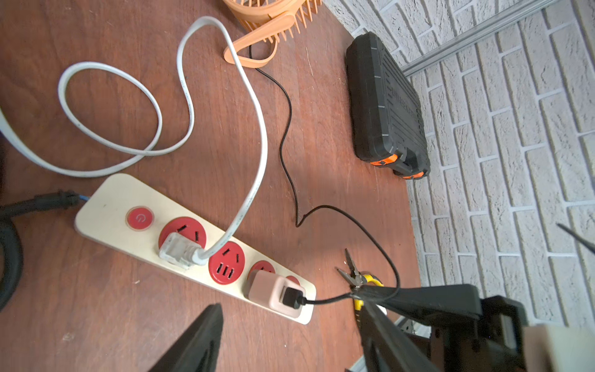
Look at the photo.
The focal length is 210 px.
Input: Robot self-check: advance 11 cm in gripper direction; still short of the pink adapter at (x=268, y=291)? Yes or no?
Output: no
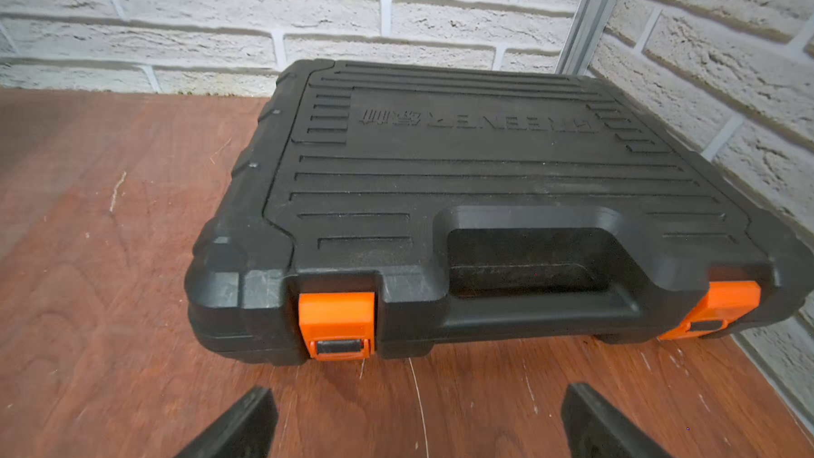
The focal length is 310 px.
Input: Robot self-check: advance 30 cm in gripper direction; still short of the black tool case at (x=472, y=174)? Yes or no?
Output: no
